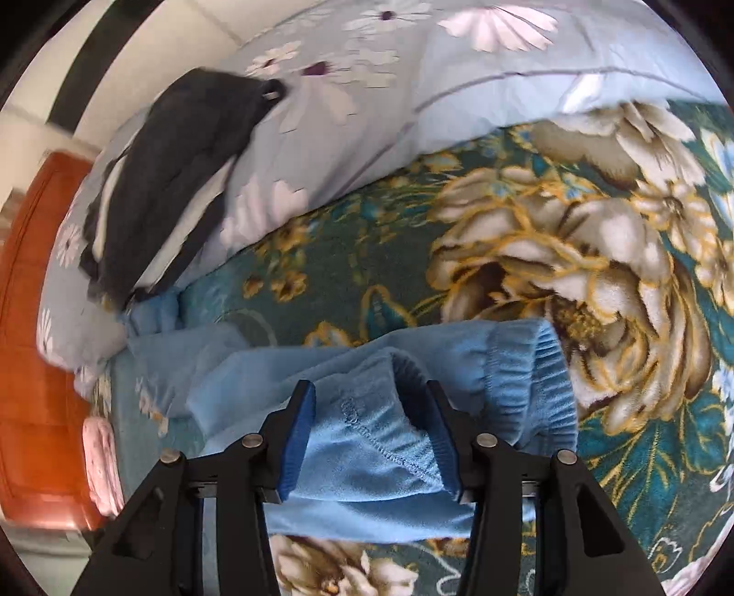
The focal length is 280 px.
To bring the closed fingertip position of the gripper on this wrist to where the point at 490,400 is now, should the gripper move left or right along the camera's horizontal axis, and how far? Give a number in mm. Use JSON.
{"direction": "right", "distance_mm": 55}

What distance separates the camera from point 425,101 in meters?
0.165

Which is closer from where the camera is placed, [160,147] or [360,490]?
[360,490]

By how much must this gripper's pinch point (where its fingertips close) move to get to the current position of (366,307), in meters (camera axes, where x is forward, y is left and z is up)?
(0.077, 0.001, 0.042)

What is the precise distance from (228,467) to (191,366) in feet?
0.950

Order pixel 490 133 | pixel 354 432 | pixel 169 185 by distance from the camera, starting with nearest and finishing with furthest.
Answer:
1. pixel 354 432
2. pixel 490 133
3. pixel 169 185

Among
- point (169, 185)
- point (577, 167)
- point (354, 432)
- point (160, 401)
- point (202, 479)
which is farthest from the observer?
point (160, 401)

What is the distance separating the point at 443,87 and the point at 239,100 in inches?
9.90

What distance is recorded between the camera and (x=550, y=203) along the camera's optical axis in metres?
0.156

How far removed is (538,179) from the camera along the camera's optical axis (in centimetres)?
16.2

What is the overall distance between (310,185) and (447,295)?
0.146 metres

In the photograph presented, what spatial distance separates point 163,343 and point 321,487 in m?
0.334

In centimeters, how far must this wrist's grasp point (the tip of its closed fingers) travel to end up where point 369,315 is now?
8.4

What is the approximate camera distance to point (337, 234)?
0.762 ft

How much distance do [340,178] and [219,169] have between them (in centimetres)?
16.1

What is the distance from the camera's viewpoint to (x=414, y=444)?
10.2cm

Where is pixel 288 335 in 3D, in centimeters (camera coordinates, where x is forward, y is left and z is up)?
(23.6, 6.7, -1.7)

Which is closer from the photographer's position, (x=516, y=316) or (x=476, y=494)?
(x=476, y=494)

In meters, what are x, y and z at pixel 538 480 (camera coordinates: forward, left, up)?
(0.060, -0.050, -0.048)

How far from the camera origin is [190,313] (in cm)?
32.5

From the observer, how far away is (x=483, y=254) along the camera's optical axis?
0.174 metres

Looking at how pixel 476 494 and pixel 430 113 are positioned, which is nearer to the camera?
pixel 476 494

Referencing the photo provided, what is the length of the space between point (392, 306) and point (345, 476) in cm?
12.0

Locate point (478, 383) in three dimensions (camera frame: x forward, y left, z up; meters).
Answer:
(0.118, -0.051, -0.031)

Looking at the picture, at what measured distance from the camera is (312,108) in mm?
209

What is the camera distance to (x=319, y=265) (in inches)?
9.27

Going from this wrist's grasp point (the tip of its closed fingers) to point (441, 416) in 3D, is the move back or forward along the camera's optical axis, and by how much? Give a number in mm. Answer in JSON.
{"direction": "back", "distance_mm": 40}
